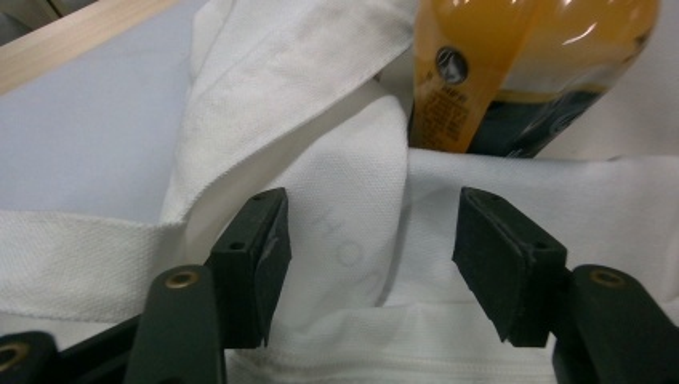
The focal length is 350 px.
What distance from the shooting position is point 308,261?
0.115 m

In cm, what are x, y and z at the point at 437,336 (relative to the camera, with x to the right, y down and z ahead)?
(3.3, 4.8, 11.5)

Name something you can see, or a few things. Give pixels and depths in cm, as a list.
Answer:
- cloth bag [353,232]: 11.8 cm

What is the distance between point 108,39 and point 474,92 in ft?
1.097

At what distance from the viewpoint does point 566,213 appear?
114mm

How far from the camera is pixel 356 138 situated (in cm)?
12.9

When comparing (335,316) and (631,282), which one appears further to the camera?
(335,316)

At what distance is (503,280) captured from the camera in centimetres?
7.7

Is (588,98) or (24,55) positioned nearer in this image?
(588,98)

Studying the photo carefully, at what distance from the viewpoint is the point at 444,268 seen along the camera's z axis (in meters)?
0.120

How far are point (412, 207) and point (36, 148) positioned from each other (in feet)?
0.808

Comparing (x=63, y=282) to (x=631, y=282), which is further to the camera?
(x=63, y=282)

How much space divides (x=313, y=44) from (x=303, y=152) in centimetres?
4.8

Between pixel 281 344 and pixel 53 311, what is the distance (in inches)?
2.55

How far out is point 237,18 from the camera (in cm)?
14.4

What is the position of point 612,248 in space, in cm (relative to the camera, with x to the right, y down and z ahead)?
(9.5, 2.0, 12.0)

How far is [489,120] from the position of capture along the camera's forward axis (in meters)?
0.097

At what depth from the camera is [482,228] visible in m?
0.086
